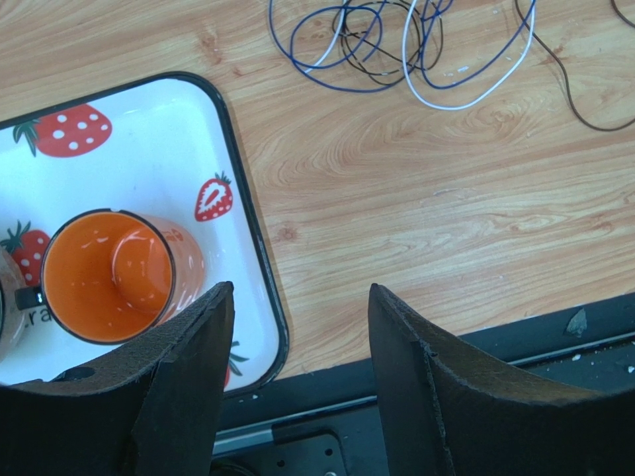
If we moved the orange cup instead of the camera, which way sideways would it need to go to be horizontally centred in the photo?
right

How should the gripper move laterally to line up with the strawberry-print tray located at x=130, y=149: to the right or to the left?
left

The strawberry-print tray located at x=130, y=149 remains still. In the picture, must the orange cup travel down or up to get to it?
up

